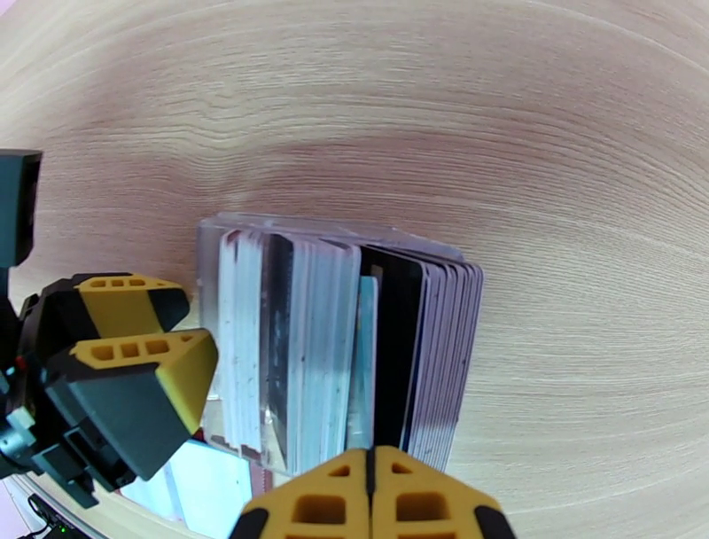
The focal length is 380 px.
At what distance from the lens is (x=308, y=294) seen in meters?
0.11

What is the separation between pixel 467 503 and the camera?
0.06 m

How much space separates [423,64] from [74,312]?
212 millimetres

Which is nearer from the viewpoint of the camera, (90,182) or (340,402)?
(340,402)

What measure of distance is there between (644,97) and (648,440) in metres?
0.21

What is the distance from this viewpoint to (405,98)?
6.37 inches

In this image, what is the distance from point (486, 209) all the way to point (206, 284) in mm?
128

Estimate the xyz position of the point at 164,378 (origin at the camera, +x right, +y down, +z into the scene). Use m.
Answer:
(-0.071, 0.035, 0.113)

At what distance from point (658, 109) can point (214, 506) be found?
15.03 inches

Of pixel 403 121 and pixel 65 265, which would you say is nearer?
pixel 403 121

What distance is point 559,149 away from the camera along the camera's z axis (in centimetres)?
15.6

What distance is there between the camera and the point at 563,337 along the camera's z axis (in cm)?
17.1

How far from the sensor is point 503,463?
185 millimetres

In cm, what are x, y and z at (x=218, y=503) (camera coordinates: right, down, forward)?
(-10.2, 15.5, 20.5)

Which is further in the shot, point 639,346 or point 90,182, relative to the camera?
point 90,182

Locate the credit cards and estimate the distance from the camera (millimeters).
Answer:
(310,338), 114 millimeters

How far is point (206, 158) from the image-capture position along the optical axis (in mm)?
177

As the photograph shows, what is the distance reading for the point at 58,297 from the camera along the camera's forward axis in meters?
0.13
